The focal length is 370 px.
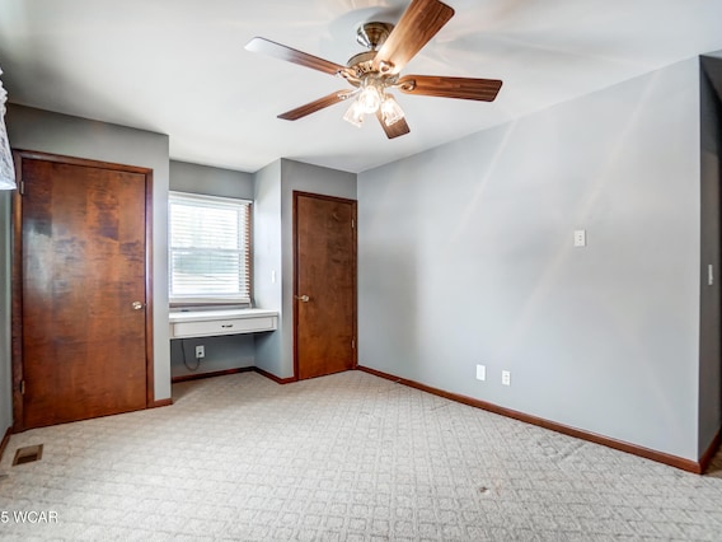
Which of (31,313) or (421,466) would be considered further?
(31,313)

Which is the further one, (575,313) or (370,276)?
(370,276)

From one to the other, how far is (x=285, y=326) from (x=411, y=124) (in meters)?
2.31

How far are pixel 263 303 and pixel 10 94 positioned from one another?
8.48 feet

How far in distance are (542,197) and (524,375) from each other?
1.34m

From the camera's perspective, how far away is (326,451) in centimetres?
240

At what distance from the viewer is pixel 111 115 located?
9.35 ft

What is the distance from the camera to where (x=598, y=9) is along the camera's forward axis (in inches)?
66.0

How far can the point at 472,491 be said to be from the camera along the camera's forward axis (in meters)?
1.93

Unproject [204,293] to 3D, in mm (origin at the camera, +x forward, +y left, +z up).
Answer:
(4107, 1703, -243)

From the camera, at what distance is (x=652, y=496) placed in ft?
6.08

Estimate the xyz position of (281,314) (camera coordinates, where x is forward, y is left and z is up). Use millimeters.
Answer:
(3899, 821, -456)

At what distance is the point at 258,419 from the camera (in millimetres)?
2925

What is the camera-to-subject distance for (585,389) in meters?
2.49

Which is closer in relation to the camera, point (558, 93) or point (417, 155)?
point (558, 93)

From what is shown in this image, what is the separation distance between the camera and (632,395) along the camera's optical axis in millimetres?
2285

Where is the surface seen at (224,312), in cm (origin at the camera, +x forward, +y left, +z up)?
(391, 141, -43)

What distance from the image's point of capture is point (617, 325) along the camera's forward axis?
236cm

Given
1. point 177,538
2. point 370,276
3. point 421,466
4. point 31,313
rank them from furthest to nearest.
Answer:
1. point 370,276
2. point 31,313
3. point 421,466
4. point 177,538

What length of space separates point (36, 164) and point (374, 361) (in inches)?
134

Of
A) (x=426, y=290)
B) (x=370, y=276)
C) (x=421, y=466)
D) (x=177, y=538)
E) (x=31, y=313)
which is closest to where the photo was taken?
(x=177, y=538)

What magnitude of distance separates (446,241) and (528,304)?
3.07ft

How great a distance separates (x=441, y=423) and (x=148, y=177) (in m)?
3.11
